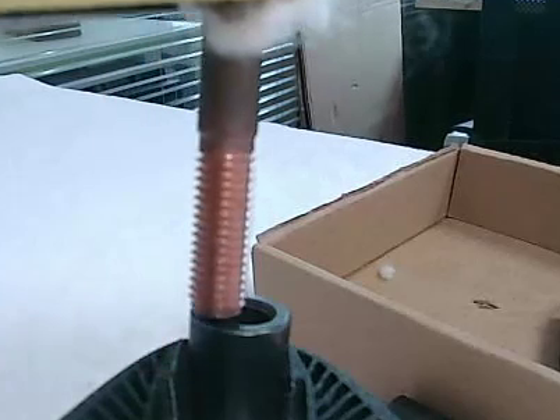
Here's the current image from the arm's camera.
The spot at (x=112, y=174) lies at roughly 47.1 cm from the camera.
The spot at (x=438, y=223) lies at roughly 37.4 cm from the camera.
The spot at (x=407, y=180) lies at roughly 34.8 cm from the camera.
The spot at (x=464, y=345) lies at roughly 21.3 cm from the camera.
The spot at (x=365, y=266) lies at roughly 33.7 cm from the camera.
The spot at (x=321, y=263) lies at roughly 30.7 cm from the camera.
